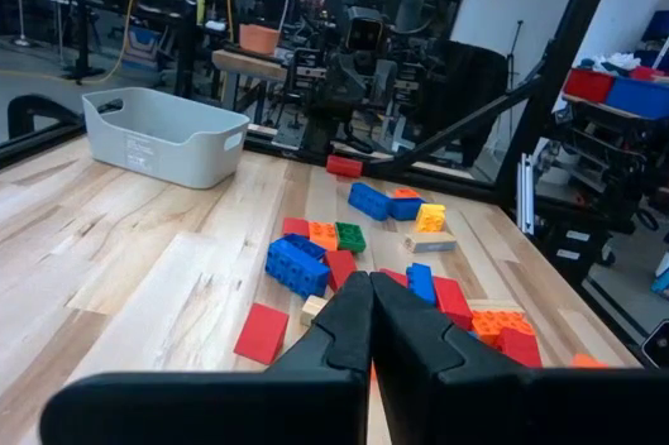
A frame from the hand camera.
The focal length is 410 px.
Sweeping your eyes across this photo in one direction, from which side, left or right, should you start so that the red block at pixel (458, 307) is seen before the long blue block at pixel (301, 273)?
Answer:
Right.
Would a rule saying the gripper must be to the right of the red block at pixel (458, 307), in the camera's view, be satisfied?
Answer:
No.
